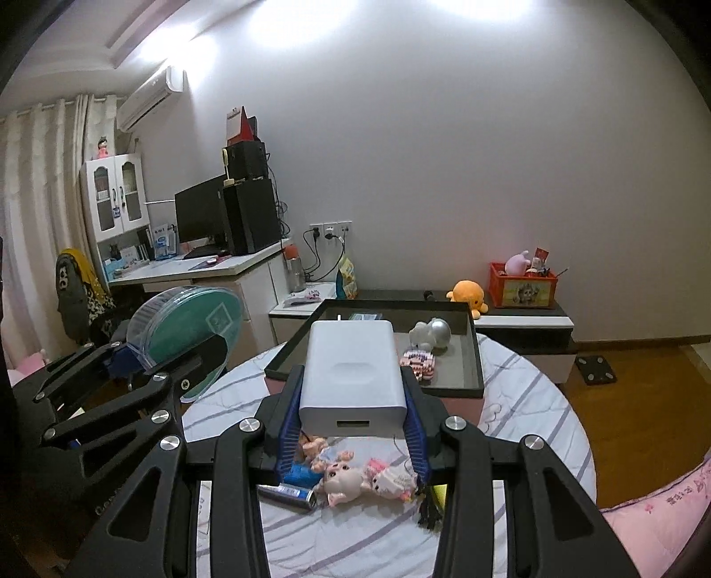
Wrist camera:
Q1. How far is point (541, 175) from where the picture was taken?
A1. 1010 millimetres

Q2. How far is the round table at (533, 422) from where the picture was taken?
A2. 256 millimetres

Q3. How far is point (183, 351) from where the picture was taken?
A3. 112 millimetres

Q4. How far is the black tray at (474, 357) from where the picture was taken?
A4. 341 millimetres

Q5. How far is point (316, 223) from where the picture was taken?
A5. 1465 millimetres

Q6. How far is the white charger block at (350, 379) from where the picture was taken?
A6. 103 millimetres

